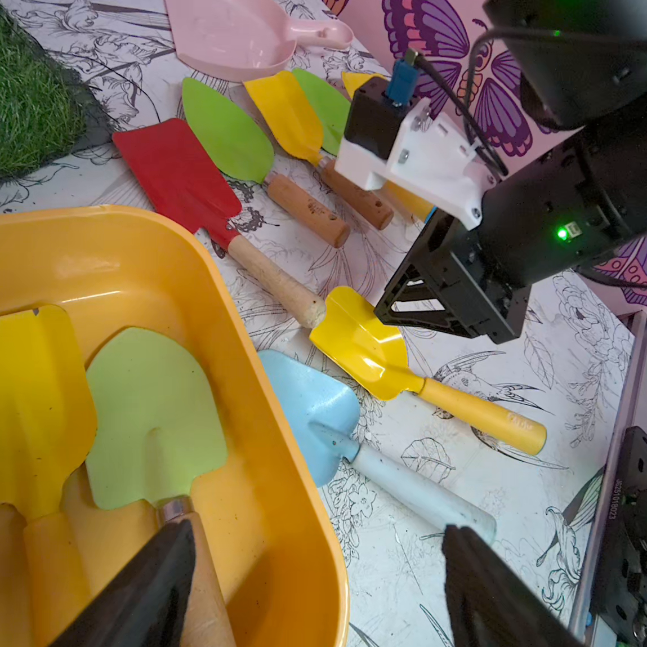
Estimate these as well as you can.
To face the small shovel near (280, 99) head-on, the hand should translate 39 millimetres to the left and 109 millimetres up.
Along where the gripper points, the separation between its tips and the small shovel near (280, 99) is 359 millimetres.
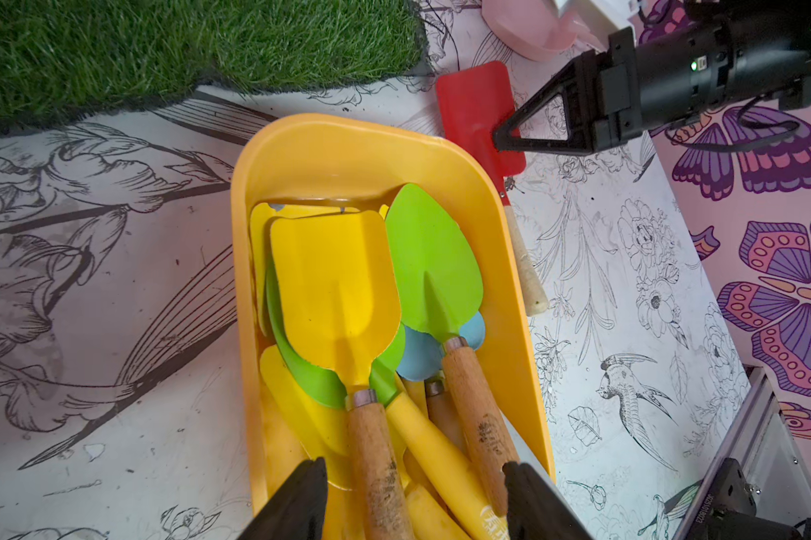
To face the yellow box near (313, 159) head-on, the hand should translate 60 millimetres to the left and 65 millimetres up.
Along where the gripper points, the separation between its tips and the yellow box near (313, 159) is 140 millimetres.
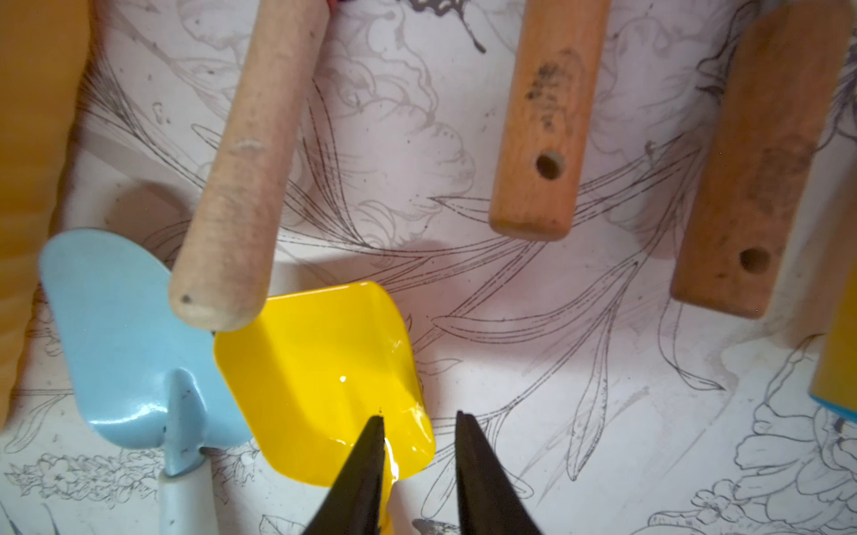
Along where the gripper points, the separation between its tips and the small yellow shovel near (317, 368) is 28 millimetres.
